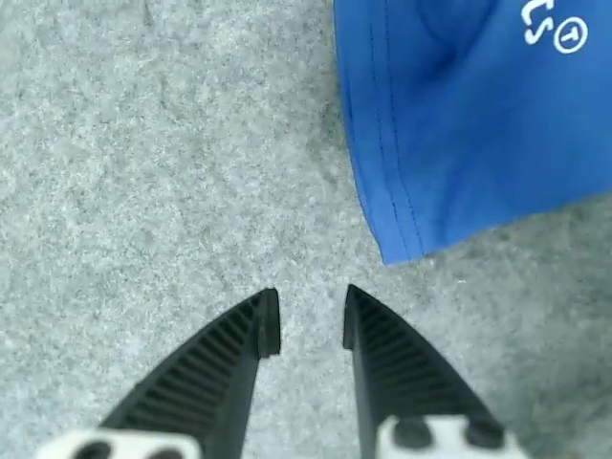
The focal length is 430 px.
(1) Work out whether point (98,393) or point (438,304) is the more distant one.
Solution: Point (98,393)
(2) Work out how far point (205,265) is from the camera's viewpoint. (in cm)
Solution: 22.1 centimetres
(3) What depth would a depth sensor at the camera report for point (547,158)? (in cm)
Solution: 18.2 centimetres
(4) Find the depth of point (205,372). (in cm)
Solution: 9.4 centimetres
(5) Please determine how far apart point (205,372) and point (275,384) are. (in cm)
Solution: 14.2 centimetres
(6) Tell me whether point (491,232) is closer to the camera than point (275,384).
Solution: Yes
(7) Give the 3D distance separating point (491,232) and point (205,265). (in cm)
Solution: 13.9 centimetres
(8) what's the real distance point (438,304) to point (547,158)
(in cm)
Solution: 7.9 centimetres
